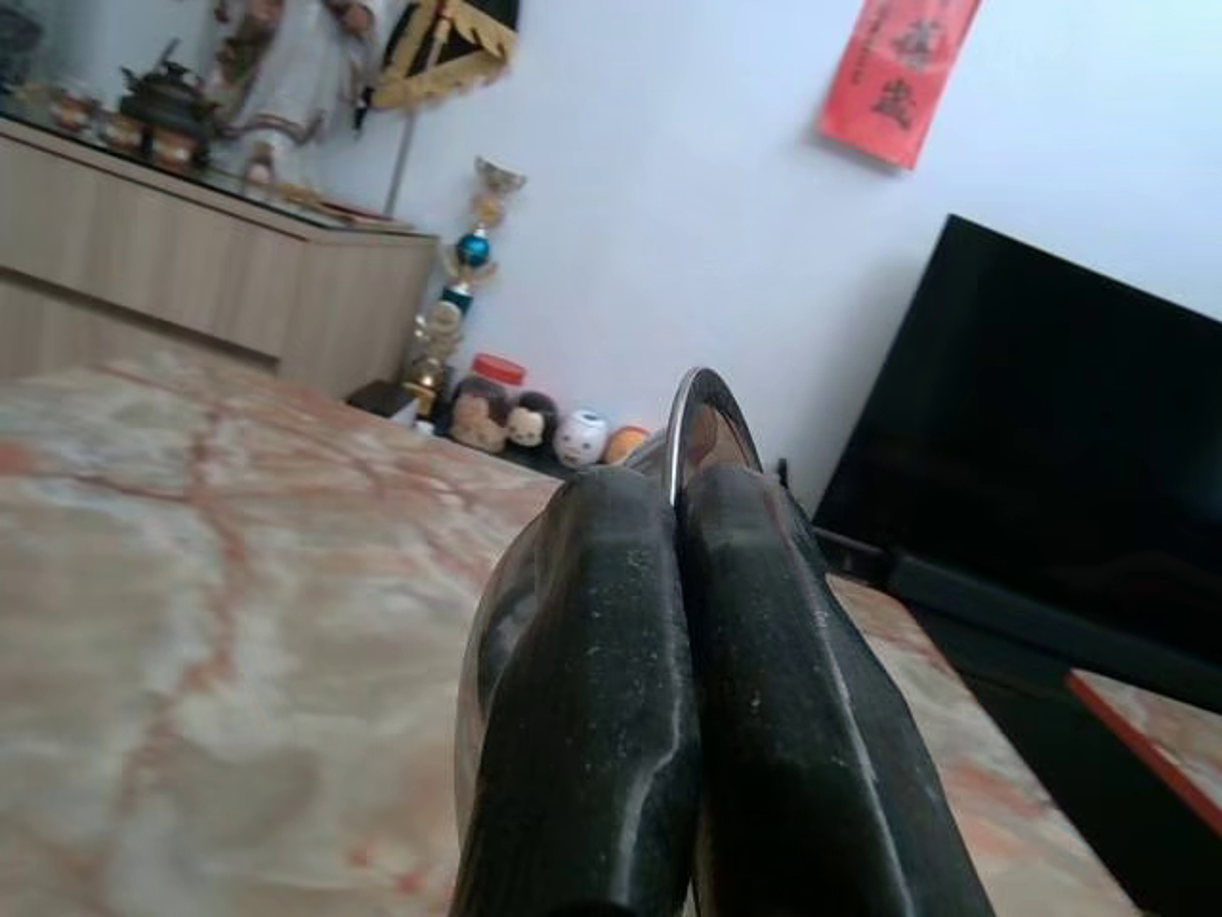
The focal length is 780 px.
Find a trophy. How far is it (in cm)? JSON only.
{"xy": [474, 251], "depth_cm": 146.1}
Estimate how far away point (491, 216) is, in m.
1.452
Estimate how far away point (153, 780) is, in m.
0.302
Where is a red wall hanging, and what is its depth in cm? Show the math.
Position in the image: (898, 67)
Opposite edges: (847, 49), (945, 88)
Size in pixels = sqrt((945 - 847)^2 + (88 - 49)^2) = 105 px
Real size ≈ 19.0 cm
Depth = focal length * real size / size in pixels = 780 * 19.0 / 105 = 141.1 cm
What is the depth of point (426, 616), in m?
0.489
